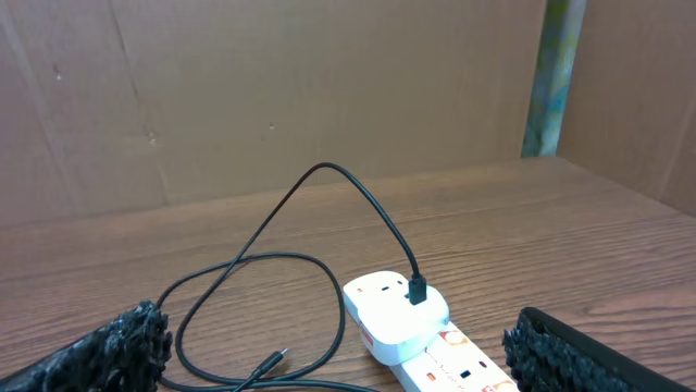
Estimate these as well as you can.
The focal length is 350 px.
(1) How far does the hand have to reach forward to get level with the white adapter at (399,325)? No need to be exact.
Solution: Around 13cm to go.
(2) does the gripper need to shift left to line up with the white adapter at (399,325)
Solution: No
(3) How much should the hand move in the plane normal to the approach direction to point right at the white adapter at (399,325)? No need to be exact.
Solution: Shift 4cm to the right and 13cm down.
